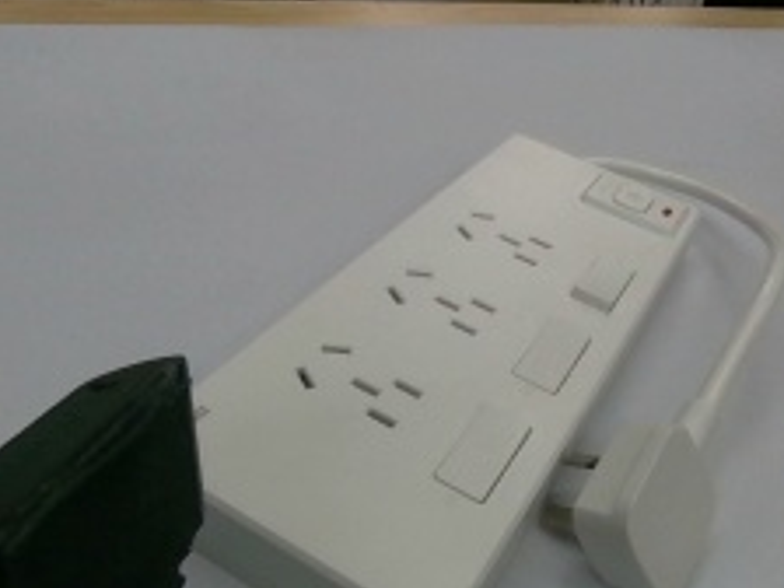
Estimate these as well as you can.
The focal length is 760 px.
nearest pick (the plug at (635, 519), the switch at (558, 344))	the plug
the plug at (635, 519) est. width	4 centimeters
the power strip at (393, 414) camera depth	19 centimeters
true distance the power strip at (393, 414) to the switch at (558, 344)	6 centimeters
